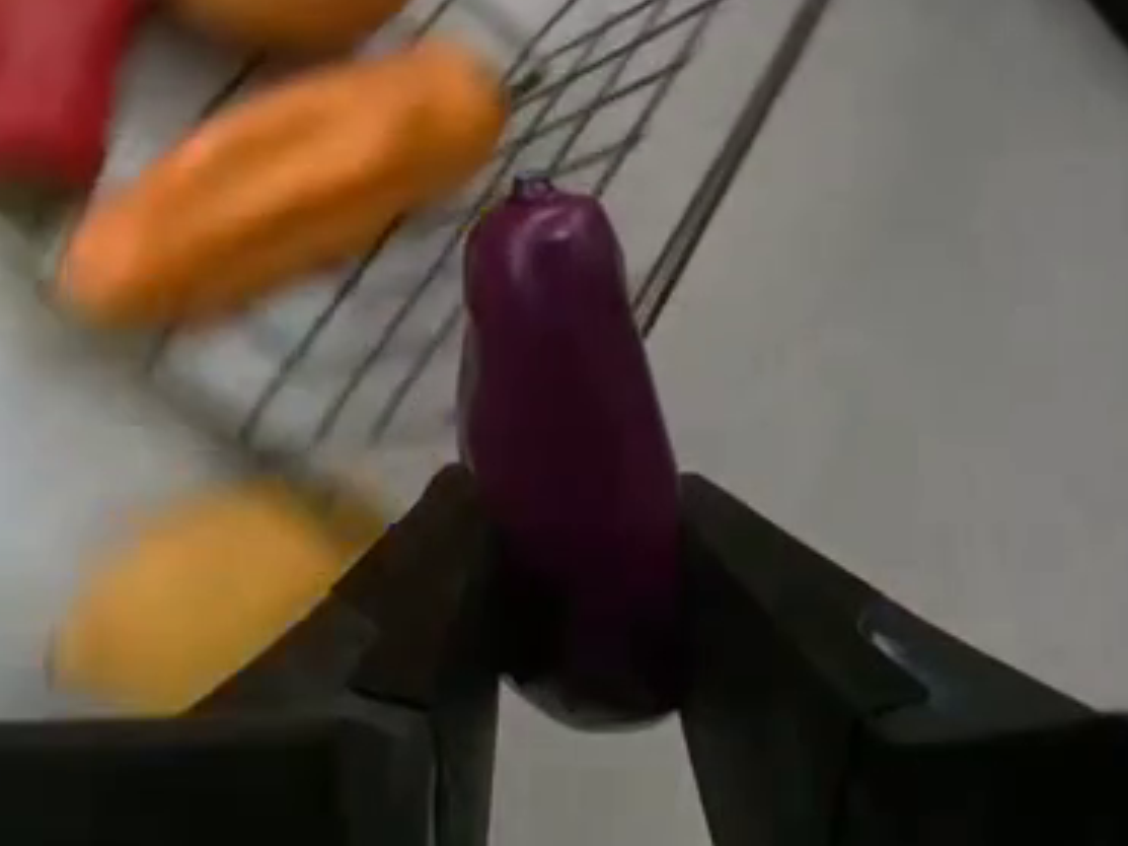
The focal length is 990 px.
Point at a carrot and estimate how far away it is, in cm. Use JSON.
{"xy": [281, 178], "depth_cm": 22.0}
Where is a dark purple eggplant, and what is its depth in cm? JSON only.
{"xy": [567, 415], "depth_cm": 8.3}
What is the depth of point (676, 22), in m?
0.346
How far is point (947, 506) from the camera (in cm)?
36.2
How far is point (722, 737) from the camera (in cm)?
8.5
